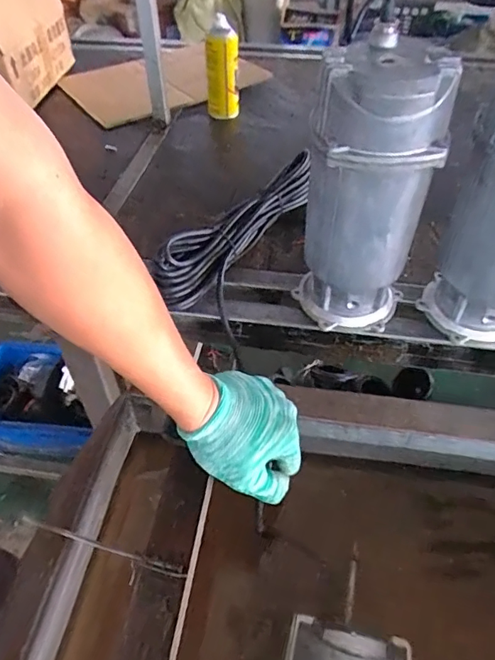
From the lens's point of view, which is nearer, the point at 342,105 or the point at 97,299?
the point at 97,299

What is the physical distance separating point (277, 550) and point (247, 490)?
164 mm

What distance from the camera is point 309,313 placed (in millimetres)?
636

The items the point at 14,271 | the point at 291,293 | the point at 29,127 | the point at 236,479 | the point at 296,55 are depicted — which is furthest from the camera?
the point at 296,55

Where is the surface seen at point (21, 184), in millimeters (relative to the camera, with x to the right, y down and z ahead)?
(-123, -79, 268)

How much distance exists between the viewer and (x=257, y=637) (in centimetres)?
52.2

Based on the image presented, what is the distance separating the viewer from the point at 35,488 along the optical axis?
135.7 centimetres

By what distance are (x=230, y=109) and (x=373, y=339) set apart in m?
0.696

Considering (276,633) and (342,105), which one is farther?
(276,633)

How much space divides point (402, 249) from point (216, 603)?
1.436ft

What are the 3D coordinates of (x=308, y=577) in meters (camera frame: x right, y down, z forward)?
(0.065, 0.267, 0.532)

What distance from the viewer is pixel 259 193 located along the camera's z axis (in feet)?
2.497

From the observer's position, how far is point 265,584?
0.537 meters

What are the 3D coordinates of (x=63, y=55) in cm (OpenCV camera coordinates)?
(-46.9, -69.9, 125.5)

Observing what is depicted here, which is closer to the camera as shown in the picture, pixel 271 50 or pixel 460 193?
pixel 460 193

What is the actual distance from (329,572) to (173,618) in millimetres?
203

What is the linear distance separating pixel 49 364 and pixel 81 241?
1303 millimetres

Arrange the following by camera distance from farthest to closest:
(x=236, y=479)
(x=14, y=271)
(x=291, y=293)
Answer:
1. (x=291, y=293)
2. (x=236, y=479)
3. (x=14, y=271)

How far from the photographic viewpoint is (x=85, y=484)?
1.574 ft

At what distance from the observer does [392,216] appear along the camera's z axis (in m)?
0.498

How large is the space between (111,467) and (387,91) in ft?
1.430

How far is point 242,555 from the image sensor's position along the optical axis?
55.0cm

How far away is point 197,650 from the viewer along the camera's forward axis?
0.523m
